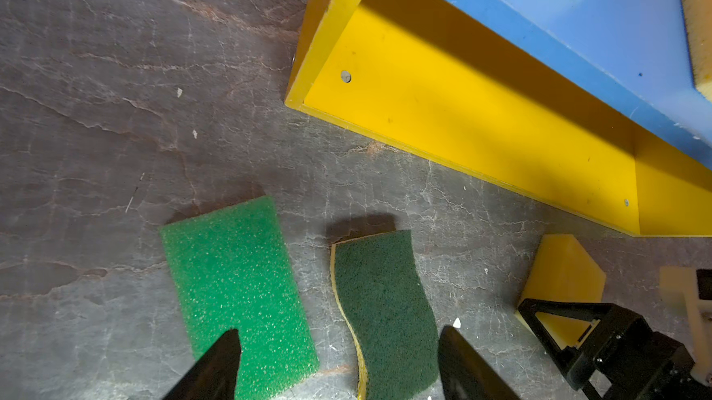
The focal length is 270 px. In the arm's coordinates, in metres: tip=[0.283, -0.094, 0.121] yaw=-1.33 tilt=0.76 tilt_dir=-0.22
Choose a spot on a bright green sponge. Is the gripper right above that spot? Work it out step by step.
Bright green sponge: pixel (239, 295)
Where the gripper would land: (284, 296)
Gap right in the picture ~ -0.028 m
Gap up in the picture ~ 0.003 m
Picture right, in the arm's axes = (cos(yaw), sin(yaw)) = (cos(-1.33), sin(-1.33)) = (0.238, -0.971)
Picture up, in the arm's axes = (-sin(yaw), cos(yaw)) = (0.971, 0.238)
Move = gap right * picture right + gap up * picture up = -0.028 * (0.238, -0.971) + 0.003 * (0.971, 0.238) = (-0.004, 0.028) m
Goal = tip + move = (0.283, -0.094) + (-0.004, 0.028) = (0.279, -0.066) m
Distance to move = sqrt((-0.004)**2 + 0.028**2) = 0.028 m
Lined up (within 0.02 m)? 0.028 >= 0.02, so no
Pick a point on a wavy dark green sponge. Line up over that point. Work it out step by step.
Wavy dark green sponge: pixel (386, 316)
Where the gripper would land: (284, 296)
Gap right in the picture ~ 0.073 m
Gap up in the picture ~ -0.017 m
Picture right, in the arm's axes = (cos(yaw), sin(yaw)) = (cos(-1.33), sin(-1.33)) = (0.238, -0.971)
Picture up, in the arm's axes = (-sin(yaw), cos(yaw)) = (0.971, 0.238)
Move = gap right * picture right + gap up * picture up = 0.073 * (0.238, -0.971) + (-0.017) * (0.971, 0.238) = (0.001, -0.075) m
Goal = tip + move = (0.283, -0.094) + (0.001, -0.075) = (0.284, -0.169) m
Distance to move = sqrt(0.001**2 + (-0.075)**2) = 0.075 m
Lined up before the move (within 0.02 m)? 0.075 >= 0.02, so no
